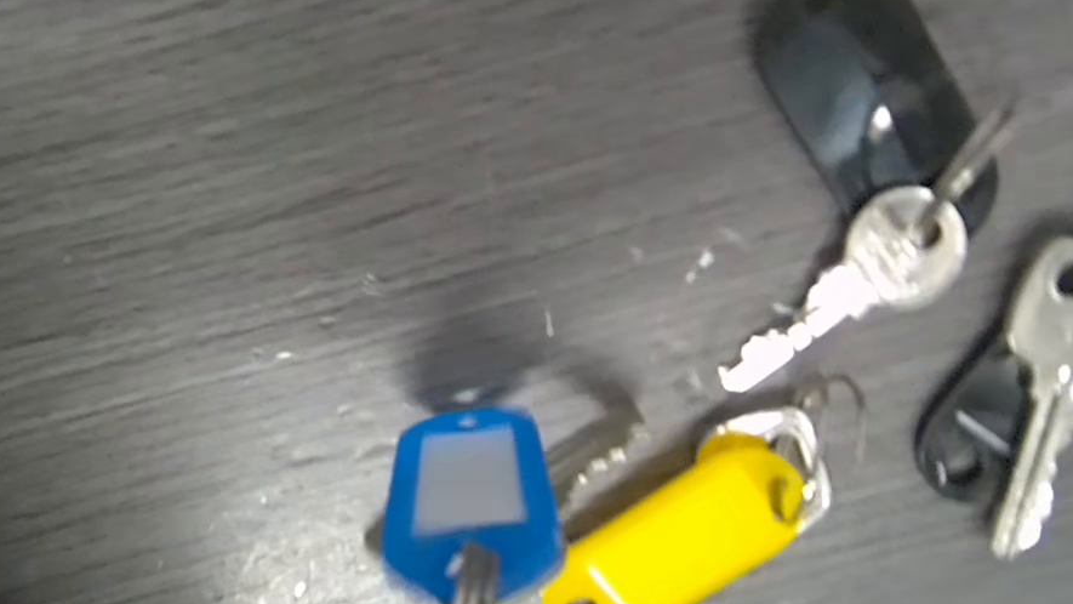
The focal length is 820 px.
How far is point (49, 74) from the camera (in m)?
0.122
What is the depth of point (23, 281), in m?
0.129
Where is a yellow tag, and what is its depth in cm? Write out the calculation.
Location: (714, 523)
Edges: (639, 501), (710, 594)
Apparent span = √((710 − 639)² + (594 − 501)²) = 117 px
Real span ≈ 1.9 cm
Distance from the camera = focal length × real span / apparent span = 820 × 1.9 / 117 = 13.3 cm
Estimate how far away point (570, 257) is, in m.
0.129
